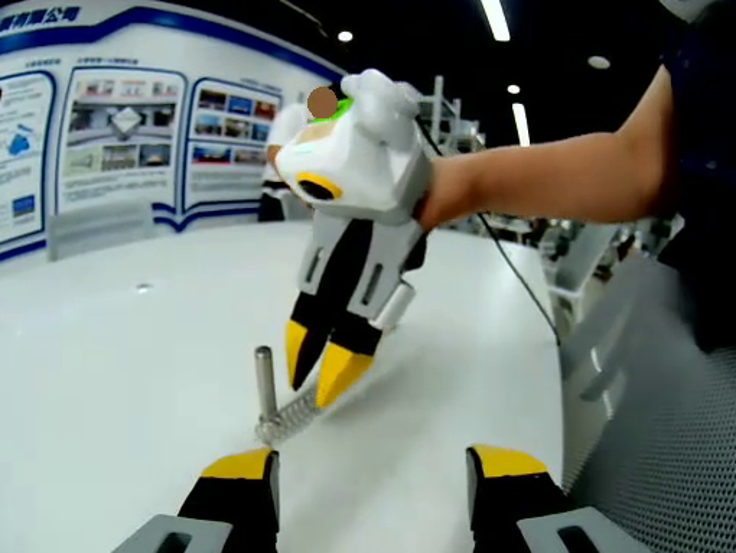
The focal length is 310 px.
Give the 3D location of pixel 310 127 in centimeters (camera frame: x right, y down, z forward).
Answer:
(-3.1, -8.3, 15.3)

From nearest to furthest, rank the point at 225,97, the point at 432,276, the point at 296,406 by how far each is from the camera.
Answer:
the point at 296,406
the point at 432,276
the point at 225,97

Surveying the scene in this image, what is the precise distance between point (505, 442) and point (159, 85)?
8.187 ft

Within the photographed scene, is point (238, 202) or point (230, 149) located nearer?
point (230, 149)

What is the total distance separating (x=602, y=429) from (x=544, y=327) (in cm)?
25.4

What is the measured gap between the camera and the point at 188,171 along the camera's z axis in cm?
189.5

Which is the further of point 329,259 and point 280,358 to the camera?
point 280,358

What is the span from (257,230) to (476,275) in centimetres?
81.9

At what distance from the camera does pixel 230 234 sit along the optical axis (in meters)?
0.985

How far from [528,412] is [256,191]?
2.654 m

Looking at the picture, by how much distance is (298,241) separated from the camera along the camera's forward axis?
90.2 centimetres

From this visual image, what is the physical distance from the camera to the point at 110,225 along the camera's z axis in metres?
0.744

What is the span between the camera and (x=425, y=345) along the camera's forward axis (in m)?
0.329

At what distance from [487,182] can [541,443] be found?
0.205 m

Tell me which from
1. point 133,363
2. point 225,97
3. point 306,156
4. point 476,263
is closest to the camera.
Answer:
point 306,156

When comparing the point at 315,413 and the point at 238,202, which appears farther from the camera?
the point at 238,202

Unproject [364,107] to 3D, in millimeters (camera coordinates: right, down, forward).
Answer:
(-2, -82, 133)

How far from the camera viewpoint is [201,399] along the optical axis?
199mm

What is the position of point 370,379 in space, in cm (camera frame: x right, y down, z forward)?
(0.2, 8.9, 25.8)

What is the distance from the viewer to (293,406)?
200 millimetres

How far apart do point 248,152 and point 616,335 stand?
265.9 cm

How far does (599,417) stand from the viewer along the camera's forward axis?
0.199 meters

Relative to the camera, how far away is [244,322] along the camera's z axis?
0.340 metres
